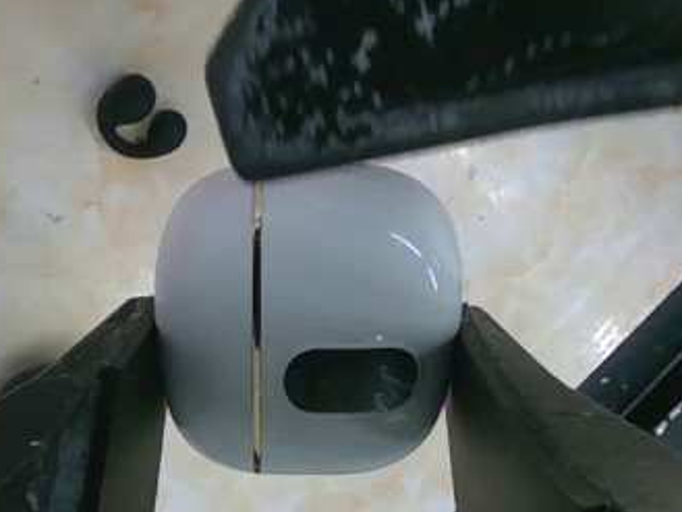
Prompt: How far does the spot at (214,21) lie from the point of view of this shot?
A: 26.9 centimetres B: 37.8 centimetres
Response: A

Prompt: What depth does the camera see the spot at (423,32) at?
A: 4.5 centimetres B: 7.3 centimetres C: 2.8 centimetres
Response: B

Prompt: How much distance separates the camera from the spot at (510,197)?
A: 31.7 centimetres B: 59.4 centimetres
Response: A

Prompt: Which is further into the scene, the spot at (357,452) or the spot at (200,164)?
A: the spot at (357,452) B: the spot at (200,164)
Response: B

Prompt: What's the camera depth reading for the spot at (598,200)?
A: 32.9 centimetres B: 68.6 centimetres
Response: A

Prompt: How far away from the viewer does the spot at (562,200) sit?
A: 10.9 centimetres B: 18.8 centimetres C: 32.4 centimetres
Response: C

